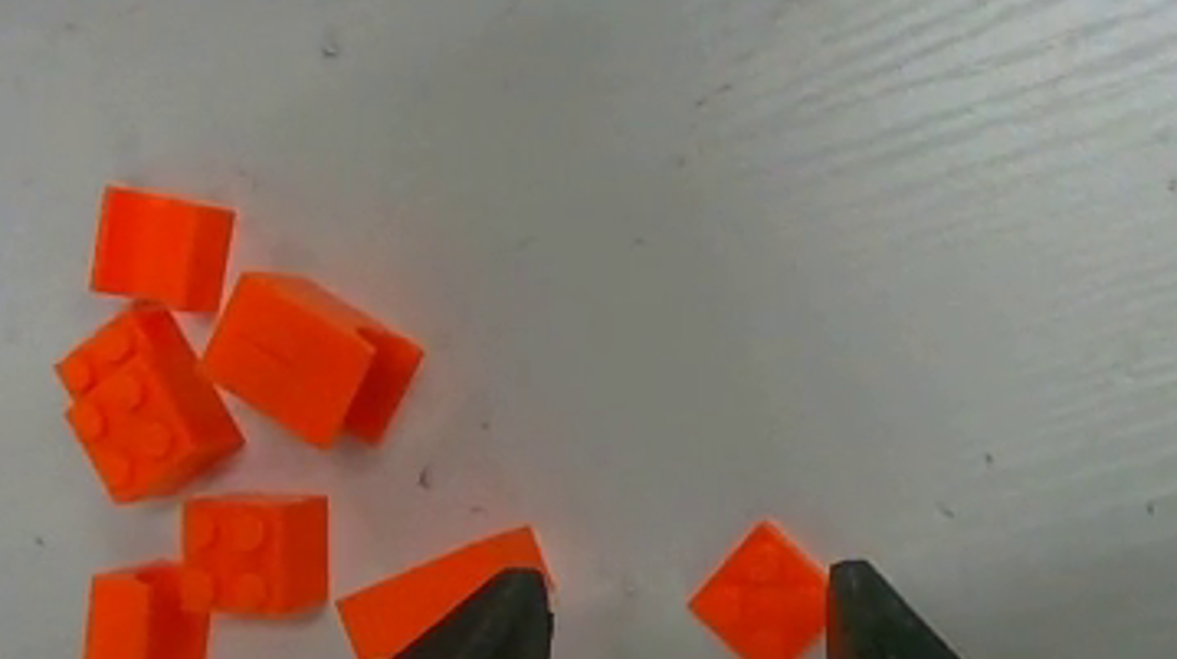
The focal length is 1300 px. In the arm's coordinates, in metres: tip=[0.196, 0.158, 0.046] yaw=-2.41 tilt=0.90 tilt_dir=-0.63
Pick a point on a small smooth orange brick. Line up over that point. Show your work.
Small smooth orange brick: at (765, 598)
Spot straight below the gripper: (743, 566)
Error right in the picture ≈ 0.003 m
Error up in the picture ≈ -0.004 m
Picture right, in the arm's axes = (cos(yaw), sin(yaw)) = (cos(-2.41), sin(-2.41)) = (-0.744, -0.668)
Picture up, in the arm's axes = (-sin(yaw), cos(yaw)) = (0.668, -0.744)
Move = error right · picture right + error up · picture up = 0.003 · (-0.744, -0.668) + (-0.004) · (0.668, -0.744) = (-0.005, 0.001) m
Goal = tip + move = (0.196, 0.158) + (-0.005, 0.001) = (0.191, 0.159) m
Length of the move = √((-0.005)² + 0.001²) = 0.005 m
Lined up to begin with (within 0.02 m)? 0.005 < 0.02, so yes
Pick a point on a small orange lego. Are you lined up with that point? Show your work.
Small orange lego: at (299, 352)
Spot straight below the gripper: (743, 566)
Error right in the picture ≈ -0.057 m
Error up in the picture ≈ 0.030 m
Picture right, in the arm's axes = (cos(yaw), sin(yaw)) = (cos(-2.41), sin(-2.41)) = (-0.744, -0.668)
Picture up, in the arm's axes = (-sin(yaw), cos(yaw)) = (0.668, -0.744)
Move = error right · picture right + error up · picture up = -0.057 · (-0.744, -0.668) + 0.030 · (0.668, -0.744) = (0.062, 0.016) m
Goal = tip + move = (0.196, 0.158) + (0.062, 0.016) = (0.258, 0.174) m
Length of the move = √(0.062² + 0.016²) = 0.064 m
Lined up (within 0.02 m)? 0.064 ≥ 0.02, so no
